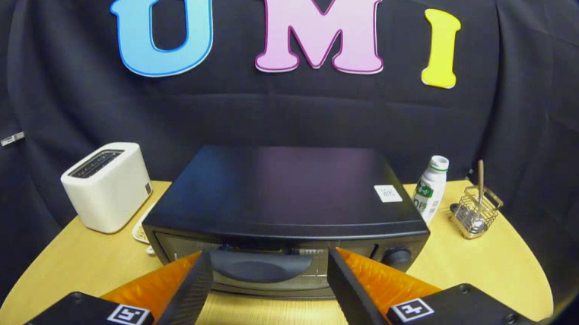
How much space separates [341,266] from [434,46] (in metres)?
0.848

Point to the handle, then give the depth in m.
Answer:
[261, 266], 0.214 m

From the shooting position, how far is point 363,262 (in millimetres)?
129

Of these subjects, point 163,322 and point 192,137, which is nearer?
point 163,322

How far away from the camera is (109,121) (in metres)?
0.624

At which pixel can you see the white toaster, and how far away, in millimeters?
(108,185), 403 millimeters

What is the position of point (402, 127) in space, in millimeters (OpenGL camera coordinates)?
(385, 130, -775)

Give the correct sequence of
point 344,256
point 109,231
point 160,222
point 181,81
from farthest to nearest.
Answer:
1. point 181,81
2. point 109,231
3. point 160,222
4. point 344,256

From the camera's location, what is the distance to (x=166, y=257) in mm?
259

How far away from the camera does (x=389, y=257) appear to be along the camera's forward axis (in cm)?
24.2

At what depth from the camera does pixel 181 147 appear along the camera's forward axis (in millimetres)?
725

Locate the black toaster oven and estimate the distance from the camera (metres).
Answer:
(285, 204), 0.280 metres

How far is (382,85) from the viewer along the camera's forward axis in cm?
69.3

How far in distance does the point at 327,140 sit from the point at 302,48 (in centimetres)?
32.4

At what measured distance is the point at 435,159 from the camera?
1.396 ft

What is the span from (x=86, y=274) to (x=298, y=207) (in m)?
0.426

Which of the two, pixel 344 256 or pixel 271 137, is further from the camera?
pixel 271 137

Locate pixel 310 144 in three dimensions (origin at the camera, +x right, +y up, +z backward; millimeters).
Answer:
(67, 63, -770)

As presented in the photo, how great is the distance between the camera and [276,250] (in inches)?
9.45

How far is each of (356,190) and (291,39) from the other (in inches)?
20.53
